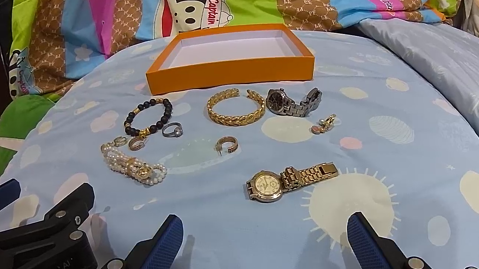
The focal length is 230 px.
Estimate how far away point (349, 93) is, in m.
0.252
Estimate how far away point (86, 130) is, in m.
0.222
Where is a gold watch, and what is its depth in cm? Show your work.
Pixel: (267, 185)
Edge pixels: (247, 188), (335, 176)
Size in pixels = √((335 - 247)² + (188 - 176)²) = 89 px
Physical size ≈ 6.4 cm
Depth = focal length × physical size / size in pixels = 230 × 6.4 / 89 = 16.5 cm
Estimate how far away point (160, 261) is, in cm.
8.3
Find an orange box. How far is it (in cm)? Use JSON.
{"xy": [275, 64], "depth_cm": 25.4}
